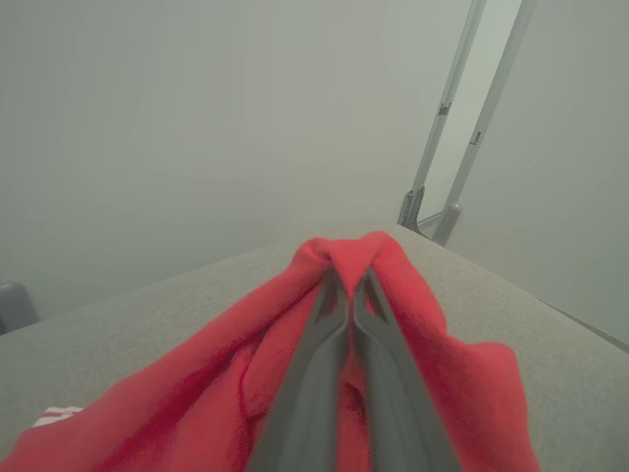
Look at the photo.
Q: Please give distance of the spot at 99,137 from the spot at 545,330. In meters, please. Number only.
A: 0.632
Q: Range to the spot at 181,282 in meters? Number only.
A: 0.363
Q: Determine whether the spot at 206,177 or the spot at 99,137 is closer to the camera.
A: spot at 99,137
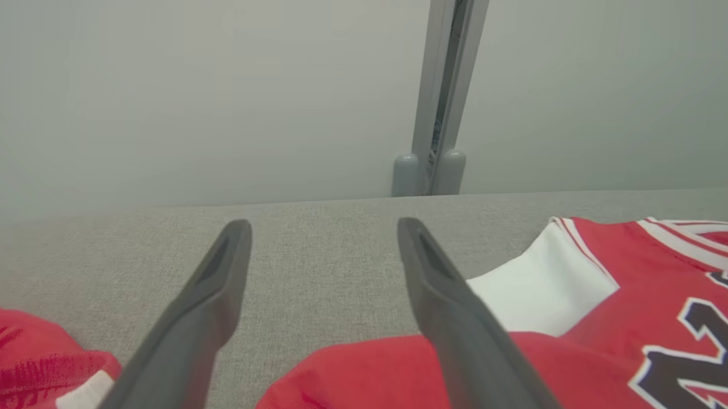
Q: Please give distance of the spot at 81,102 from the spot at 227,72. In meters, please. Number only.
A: 0.218
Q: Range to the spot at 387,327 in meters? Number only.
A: 0.229
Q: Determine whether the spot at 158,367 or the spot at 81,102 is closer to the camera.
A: spot at 158,367
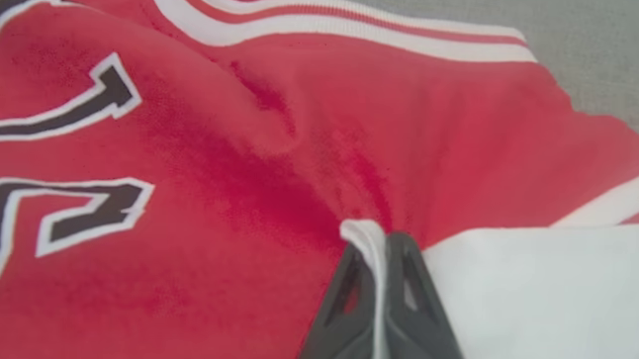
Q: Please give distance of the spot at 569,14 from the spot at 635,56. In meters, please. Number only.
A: 0.034
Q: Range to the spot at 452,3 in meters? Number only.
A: 0.199
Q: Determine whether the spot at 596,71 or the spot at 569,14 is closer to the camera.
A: spot at 596,71
